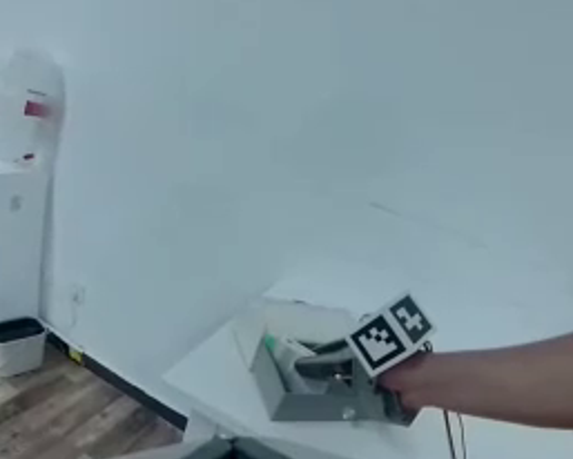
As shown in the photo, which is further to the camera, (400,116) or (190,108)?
(190,108)

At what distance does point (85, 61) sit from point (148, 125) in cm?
42.3

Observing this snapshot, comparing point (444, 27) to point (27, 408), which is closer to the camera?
point (444, 27)

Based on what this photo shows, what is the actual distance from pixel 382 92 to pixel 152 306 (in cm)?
97.1

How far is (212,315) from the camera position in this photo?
102.5 cm

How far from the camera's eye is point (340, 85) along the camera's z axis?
878mm

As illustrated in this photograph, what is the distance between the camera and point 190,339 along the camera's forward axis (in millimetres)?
1057

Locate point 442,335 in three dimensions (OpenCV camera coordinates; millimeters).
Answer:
(423, 270, 849)

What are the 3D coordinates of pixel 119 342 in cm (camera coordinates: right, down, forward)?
(-64.5, 43.2, 114.8)

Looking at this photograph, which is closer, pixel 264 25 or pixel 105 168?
pixel 264 25

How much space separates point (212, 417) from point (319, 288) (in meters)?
0.56

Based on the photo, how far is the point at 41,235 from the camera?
3.873 ft

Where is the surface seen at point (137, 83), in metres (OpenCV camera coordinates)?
(-0.482, -0.507, 1.033)

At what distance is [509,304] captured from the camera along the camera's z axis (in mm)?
800

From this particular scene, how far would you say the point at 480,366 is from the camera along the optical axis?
0.35 metres

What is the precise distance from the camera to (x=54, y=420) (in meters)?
0.91

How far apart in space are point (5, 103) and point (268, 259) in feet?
3.64

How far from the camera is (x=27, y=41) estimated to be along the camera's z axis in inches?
45.80

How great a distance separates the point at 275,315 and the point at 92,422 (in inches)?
37.71

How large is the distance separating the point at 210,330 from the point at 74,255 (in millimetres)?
657

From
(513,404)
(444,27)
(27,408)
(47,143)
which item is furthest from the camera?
(47,143)

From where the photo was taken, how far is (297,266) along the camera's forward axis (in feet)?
3.09

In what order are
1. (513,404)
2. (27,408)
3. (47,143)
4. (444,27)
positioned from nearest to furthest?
(513,404)
(444,27)
(27,408)
(47,143)
